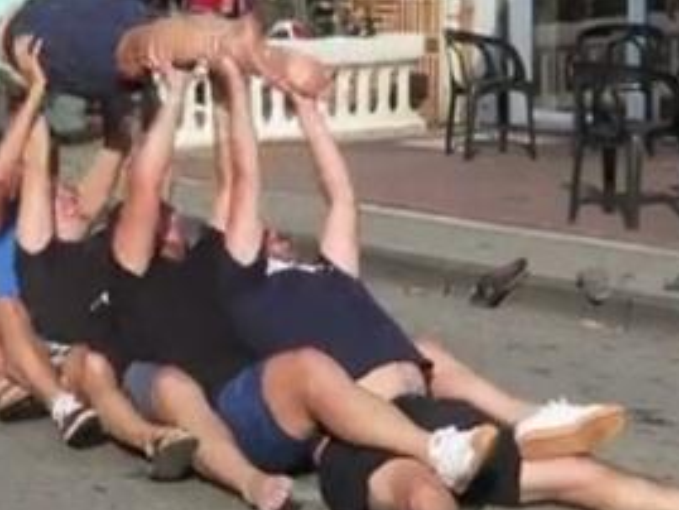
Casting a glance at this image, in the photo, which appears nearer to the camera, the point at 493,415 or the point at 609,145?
the point at 493,415

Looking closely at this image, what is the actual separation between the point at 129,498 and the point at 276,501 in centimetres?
55

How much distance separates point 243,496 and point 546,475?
0.83 metres

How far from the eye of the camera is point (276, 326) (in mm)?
6772

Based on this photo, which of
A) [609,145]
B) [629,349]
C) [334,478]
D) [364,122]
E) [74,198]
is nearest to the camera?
[334,478]

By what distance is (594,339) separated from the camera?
32.2 feet

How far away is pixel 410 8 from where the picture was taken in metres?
16.6

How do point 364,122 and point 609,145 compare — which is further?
point 364,122

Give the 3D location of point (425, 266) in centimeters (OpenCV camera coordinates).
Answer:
(38, 5, 1108)

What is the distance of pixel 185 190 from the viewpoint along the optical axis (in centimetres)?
1352

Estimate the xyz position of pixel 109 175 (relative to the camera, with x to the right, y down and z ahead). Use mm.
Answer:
(-742, -257, 7987)

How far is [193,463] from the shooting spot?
275 inches

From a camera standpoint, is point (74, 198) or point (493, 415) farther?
point (74, 198)

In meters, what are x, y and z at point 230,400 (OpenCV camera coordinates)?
(-0.30, 0.40, 6.87)

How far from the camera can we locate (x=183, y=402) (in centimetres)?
697

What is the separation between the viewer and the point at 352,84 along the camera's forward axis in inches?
631

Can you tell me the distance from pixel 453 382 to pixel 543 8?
31.1ft

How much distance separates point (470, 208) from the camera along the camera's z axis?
12654 mm

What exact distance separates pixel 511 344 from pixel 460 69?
576 centimetres

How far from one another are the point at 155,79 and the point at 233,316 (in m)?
0.89

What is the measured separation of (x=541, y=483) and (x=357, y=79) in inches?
375

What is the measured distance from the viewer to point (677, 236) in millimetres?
11522

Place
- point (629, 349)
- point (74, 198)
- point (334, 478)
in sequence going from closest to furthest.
point (334, 478) → point (74, 198) → point (629, 349)
